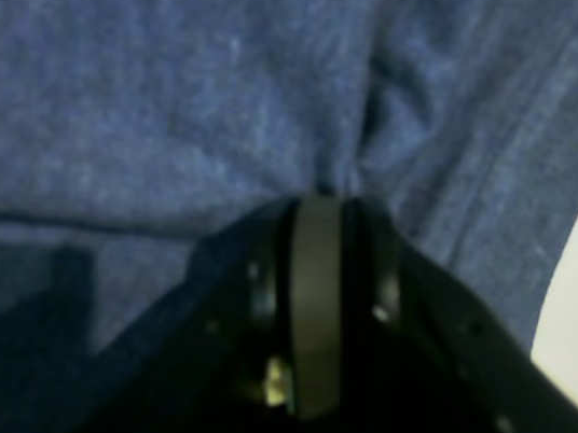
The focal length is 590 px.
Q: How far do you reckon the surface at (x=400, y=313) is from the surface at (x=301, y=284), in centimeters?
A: 1.7cm
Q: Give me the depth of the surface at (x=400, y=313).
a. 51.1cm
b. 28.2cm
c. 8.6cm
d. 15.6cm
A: c
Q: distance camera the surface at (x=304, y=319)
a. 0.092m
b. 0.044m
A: a
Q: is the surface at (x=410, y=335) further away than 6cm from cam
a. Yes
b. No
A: a
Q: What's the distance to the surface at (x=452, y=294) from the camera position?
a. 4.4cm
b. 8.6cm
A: b
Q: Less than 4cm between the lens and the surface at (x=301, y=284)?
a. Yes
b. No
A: b
